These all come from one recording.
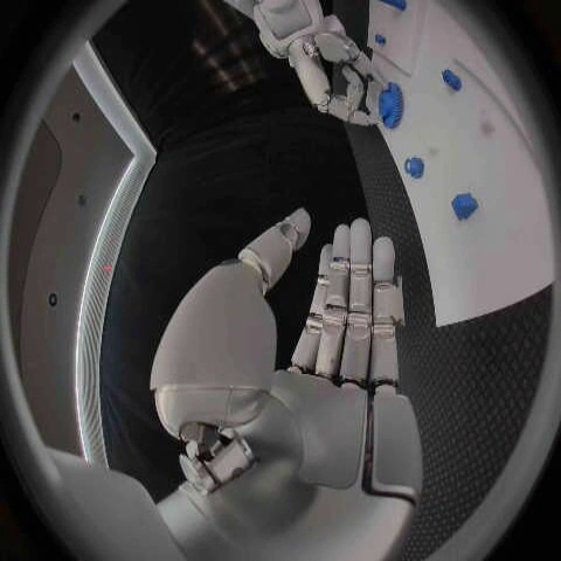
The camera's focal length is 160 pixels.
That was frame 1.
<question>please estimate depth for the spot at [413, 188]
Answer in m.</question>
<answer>0.161</answer>
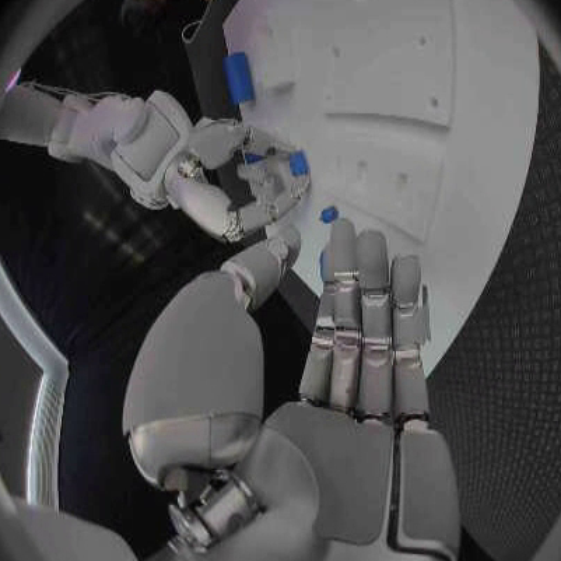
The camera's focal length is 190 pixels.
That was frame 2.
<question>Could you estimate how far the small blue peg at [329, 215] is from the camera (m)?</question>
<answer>0.186</answer>
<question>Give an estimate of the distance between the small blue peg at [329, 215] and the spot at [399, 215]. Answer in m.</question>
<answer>0.077</answer>
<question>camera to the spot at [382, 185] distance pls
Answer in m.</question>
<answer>0.123</answer>
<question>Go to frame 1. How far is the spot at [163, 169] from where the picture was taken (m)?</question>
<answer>1.203</answer>
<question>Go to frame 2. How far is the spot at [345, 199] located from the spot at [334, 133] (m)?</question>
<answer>0.050</answer>
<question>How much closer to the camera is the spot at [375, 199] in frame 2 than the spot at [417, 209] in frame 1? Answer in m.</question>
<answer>0.024</answer>
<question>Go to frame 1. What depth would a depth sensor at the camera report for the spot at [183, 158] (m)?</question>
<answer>1.170</answer>
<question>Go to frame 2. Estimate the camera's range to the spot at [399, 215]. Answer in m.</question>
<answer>0.120</answer>
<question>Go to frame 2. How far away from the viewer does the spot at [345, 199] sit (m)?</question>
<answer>0.168</answer>
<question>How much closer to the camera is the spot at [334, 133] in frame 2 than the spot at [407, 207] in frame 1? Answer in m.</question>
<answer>0.041</answer>
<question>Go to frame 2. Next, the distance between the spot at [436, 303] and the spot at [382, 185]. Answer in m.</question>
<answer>0.087</answer>
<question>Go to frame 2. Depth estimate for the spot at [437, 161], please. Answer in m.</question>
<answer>0.082</answer>
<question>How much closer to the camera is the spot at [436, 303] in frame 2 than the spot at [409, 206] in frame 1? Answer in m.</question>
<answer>0.062</answer>
